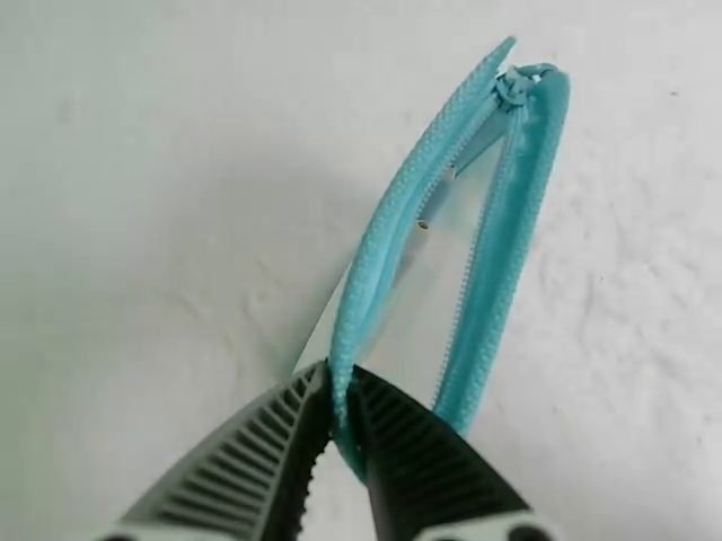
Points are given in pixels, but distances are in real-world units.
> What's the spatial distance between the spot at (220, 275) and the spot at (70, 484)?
150 mm
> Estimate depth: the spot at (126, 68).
367 mm
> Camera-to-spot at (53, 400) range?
314 mm
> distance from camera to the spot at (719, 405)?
286 mm
